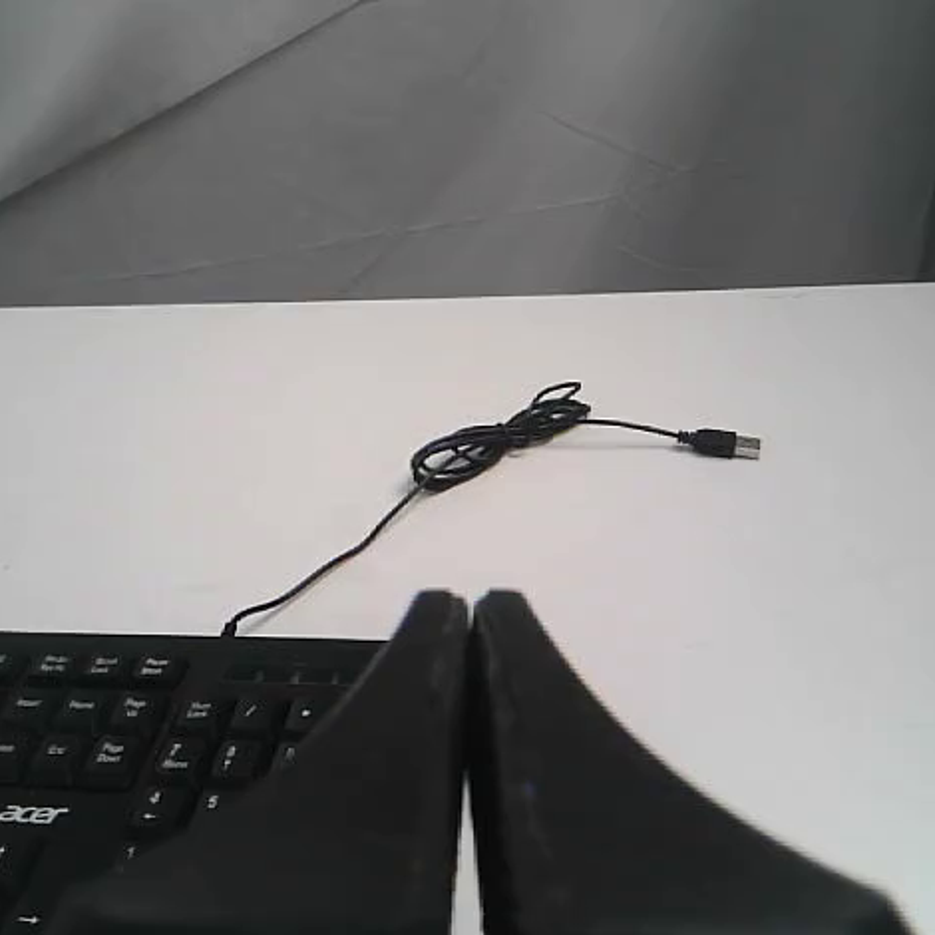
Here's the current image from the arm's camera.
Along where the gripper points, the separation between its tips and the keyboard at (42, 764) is 0.17 m.
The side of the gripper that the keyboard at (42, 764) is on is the left.
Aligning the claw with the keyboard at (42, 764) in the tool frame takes 0.14 m to the left and 0.14 m down.
